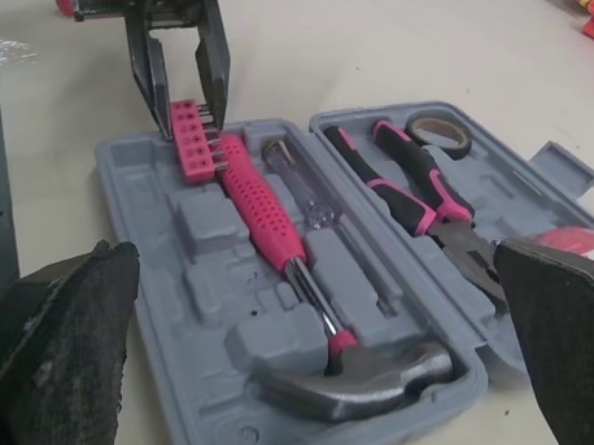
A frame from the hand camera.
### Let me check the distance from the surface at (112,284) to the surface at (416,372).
14.2 centimetres

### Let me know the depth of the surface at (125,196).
26.1 centimetres

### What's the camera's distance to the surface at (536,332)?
8.6 centimetres

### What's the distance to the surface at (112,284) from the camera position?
8.6 centimetres

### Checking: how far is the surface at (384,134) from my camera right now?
32.9 centimetres

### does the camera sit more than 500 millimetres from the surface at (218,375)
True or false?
false

